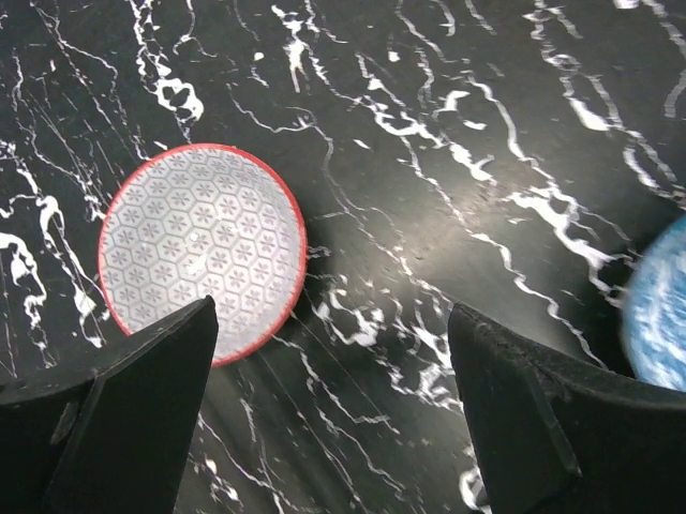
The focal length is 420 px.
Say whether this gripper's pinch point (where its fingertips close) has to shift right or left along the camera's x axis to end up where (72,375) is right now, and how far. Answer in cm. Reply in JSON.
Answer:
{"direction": "left", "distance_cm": 5.0}

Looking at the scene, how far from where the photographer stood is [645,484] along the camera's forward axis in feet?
0.19

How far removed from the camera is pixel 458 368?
0.14m

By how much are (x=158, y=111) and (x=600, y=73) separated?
283 millimetres

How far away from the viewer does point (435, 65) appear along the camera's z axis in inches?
10.19

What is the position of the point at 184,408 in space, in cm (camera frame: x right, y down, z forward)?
(-4.3, 4.3, 12.0)

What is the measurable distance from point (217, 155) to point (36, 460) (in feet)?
0.60

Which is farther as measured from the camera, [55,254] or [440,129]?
[55,254]

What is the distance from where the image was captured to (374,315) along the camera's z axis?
0.26m

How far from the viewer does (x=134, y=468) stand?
9.1 cm

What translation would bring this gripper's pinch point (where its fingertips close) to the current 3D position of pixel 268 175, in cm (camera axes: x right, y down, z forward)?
(-3.2, -6.2, 6.5)

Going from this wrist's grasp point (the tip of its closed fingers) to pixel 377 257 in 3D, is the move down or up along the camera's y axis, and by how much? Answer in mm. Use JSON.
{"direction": "up", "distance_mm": 20}

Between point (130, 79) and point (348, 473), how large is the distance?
1.001ft

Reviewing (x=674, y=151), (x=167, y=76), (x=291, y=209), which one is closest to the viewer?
(x=291, y=209)

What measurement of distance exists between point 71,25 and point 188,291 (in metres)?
0.24

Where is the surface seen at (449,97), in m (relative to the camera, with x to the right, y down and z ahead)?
(0.070, -0.099, 0.256)

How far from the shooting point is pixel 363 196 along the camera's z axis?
262mm

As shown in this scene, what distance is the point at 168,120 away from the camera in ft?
0.95

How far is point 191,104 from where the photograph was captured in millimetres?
288

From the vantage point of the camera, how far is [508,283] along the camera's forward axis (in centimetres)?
24.3

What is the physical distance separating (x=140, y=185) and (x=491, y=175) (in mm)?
201

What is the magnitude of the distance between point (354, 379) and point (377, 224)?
9.6cm

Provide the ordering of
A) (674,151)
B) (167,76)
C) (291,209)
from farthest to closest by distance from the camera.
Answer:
(167,76), (674,151), (291,209)

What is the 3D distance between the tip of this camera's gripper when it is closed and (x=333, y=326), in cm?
11.3

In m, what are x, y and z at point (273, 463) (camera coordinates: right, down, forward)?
(-0.038, 0.128, 0.262)

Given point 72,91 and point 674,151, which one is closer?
point 674,151

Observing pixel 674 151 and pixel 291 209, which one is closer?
pixel 291 209
